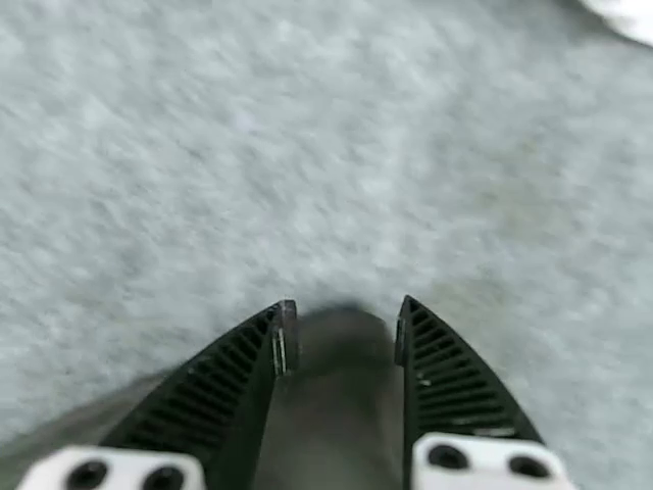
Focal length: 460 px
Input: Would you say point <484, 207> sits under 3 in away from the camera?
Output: No
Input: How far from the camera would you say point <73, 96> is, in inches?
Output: About 4.7 in.
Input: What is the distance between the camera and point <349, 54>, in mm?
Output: Maybe 121 mm.
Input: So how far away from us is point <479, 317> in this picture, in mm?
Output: 155 mm or so.
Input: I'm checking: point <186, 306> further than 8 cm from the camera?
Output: Yes
